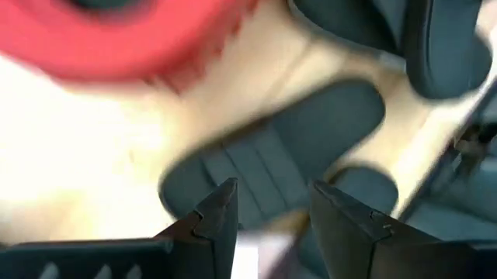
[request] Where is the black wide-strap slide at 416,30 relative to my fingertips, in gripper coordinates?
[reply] Right 0.158 m, up 0.076 m and forward 0.181 m.
